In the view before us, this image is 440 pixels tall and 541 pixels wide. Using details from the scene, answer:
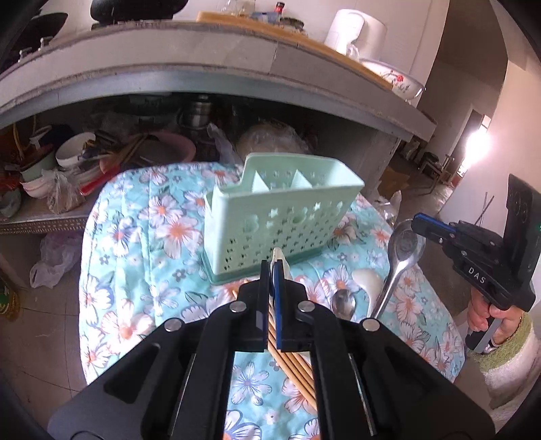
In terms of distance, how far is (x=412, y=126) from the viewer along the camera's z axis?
451mm

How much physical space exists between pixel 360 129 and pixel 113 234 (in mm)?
654

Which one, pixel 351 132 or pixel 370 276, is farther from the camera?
pixel 351 132

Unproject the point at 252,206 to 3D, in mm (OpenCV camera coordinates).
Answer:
(-17, -8, 178)

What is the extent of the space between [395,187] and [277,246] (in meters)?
1.147

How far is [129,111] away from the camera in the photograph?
1.668 feet

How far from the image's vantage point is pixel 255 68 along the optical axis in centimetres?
25.1

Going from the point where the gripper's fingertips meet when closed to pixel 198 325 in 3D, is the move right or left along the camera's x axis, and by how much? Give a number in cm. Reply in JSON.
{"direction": "left", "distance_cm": 2.8}

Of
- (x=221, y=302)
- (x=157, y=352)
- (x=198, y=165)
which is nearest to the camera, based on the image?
(x=157, y=352)

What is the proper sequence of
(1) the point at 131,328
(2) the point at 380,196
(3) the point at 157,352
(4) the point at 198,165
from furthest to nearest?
(2) the point at 380,196 → (4) the point at 198,165 → (1) the point at 131,328 → (3) the point at 157,352

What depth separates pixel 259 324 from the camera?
0.073 meters

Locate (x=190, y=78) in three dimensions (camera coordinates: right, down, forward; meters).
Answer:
(-0.128, -0.215, 0.256)

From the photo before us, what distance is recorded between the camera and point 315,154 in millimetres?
767

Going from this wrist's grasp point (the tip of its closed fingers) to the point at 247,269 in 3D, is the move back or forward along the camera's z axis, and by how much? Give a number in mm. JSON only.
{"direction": "forward", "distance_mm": 124}

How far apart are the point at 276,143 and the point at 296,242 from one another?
344 mm

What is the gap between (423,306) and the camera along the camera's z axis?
271 millimetres

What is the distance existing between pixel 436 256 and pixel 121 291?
2079mm

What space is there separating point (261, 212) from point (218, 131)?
45.0cm

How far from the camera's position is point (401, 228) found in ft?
0.640

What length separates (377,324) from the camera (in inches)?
2.48

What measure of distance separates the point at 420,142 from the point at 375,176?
13.640 feet

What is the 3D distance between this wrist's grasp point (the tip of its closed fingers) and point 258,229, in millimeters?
81

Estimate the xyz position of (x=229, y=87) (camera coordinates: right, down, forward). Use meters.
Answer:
(-0.071, -0.215, 0.296)

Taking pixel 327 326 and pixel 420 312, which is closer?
pixel 327 326

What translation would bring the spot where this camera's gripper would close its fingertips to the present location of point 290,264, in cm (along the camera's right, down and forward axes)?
(2.6, 3.5, 16.0)

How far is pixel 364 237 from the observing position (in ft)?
1.224
